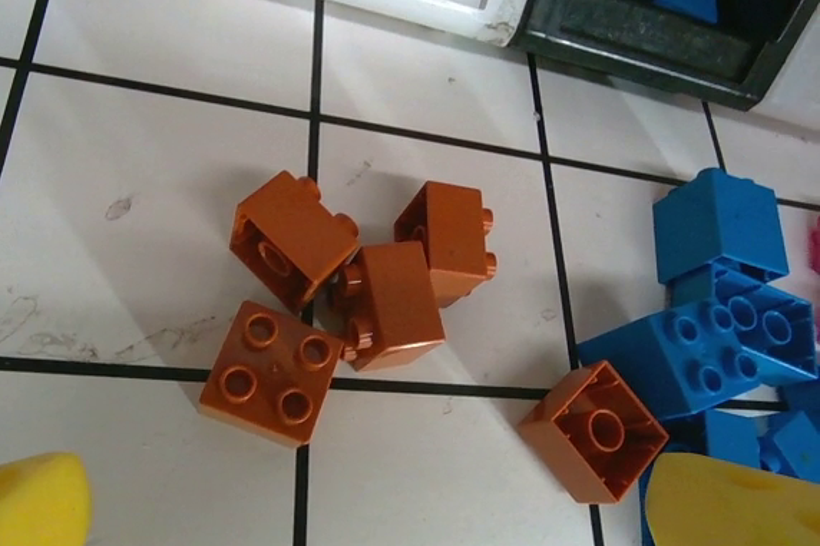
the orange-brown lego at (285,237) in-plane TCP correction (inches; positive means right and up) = -0.9, 0.4
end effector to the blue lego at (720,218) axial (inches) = 5.1
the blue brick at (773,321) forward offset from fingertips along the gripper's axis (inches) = 4.7
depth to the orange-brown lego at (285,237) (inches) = 6.3
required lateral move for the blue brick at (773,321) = right
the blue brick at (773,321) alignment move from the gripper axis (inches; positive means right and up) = 6.2, -1.6
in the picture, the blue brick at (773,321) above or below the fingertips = above
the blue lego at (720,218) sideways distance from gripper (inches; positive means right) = 5.3
